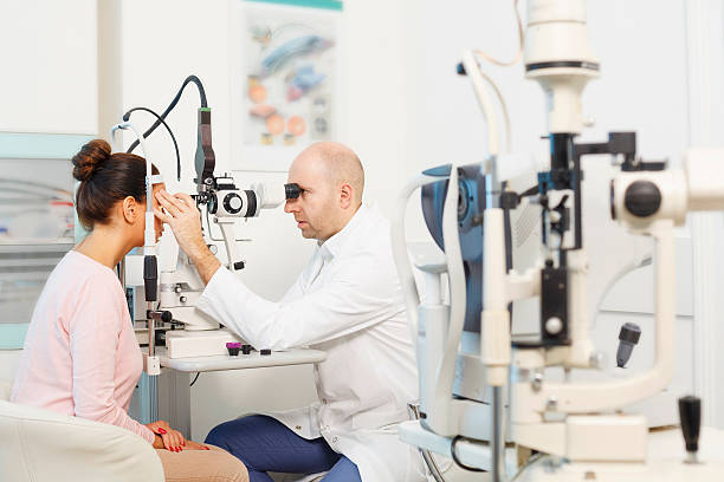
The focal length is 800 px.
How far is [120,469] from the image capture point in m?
1.56

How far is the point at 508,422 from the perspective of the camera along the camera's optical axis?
4.15 ft

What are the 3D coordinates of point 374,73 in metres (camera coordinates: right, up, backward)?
(0.06, 0.78, -3.72)

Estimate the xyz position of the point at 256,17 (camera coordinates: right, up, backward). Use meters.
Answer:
(-0.46, 0.97, -3.47)

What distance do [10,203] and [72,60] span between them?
562 millimetres

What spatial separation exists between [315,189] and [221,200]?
0.98 feet

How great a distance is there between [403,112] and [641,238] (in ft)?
8.53

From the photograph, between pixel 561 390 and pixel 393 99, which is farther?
pixel 393 99

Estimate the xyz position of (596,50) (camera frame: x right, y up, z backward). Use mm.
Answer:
(758, 617, -2582)

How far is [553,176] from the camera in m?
1.13

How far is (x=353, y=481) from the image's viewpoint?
78.0 inches

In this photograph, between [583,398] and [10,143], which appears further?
[10,143]

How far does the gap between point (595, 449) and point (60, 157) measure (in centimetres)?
236

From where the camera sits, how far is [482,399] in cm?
134

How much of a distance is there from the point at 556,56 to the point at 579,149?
13 centimetres

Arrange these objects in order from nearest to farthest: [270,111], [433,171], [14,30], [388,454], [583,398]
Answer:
[583,398] < [433,171] < [388,454] < [14,30] < [270,111]

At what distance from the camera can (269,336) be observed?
2.13 m

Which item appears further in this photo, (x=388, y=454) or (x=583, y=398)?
(x=388, y=454)

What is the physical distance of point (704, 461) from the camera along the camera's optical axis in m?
1.15

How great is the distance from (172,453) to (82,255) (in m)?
0.51

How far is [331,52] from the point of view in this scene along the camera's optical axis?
11.9 feet

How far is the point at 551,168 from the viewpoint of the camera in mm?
1142

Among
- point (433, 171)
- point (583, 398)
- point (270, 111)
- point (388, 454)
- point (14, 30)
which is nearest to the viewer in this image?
point (583, 398)
